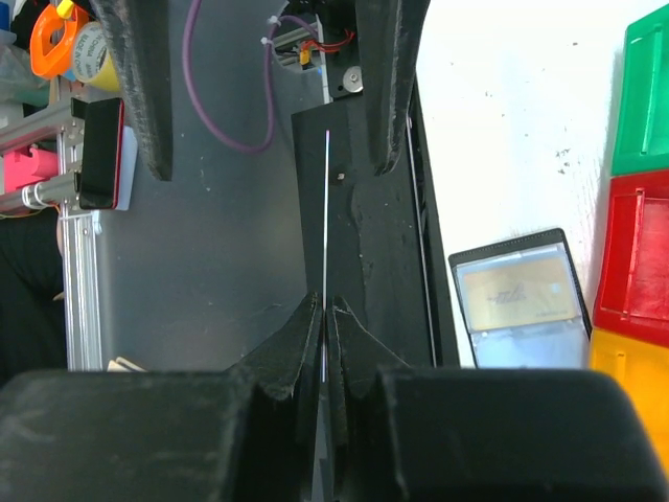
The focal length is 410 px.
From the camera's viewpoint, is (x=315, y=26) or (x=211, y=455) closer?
(x=211, y=455)

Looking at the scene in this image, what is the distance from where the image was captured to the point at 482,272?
1.267ft

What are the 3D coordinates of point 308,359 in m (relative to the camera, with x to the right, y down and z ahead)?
(-0.005, 0.023, 0.085)

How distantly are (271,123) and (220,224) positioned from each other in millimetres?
144

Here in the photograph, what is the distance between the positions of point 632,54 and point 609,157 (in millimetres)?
79

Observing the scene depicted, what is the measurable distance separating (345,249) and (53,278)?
0.619m

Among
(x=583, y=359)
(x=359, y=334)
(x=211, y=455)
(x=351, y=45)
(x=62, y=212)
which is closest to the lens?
(x=211, y=455)

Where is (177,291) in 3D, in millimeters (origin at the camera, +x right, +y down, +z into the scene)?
(-213, 57, 564)

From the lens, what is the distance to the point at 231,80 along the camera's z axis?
1.737 feet

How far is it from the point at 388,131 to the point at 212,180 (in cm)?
46.0

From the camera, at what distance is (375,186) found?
1.450ft

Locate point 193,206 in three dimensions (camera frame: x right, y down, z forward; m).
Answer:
(-0.187, -0.058, 0.555)

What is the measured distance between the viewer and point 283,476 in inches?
2.19

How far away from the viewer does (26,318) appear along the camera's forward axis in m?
0.788

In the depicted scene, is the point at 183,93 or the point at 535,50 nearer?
the point at 535,50

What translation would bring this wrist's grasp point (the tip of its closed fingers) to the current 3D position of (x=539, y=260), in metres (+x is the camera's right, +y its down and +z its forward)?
(0.188, -0.009, 0.215)

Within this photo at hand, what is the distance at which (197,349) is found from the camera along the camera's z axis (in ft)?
1.789

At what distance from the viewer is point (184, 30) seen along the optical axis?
1.858 feet

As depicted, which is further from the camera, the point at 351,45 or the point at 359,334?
the point at 351,45

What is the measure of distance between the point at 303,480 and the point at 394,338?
0.369 m

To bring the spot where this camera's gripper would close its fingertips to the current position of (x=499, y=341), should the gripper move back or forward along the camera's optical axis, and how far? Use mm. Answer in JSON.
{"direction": "forward", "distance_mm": 226}

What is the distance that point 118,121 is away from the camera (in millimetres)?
566

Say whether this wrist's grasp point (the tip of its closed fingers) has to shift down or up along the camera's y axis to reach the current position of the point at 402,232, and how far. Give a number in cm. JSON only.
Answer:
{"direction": "up", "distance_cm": 3.6}

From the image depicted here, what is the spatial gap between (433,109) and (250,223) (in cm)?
25.2

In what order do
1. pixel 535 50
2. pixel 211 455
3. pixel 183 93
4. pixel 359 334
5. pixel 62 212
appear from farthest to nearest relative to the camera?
pixel 62 212 → pixel 183 93 → pixel 535 50 → pixel 359 334 → pixel 211 455

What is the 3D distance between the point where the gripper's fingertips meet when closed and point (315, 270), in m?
0.322

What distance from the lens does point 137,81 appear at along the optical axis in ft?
0.346
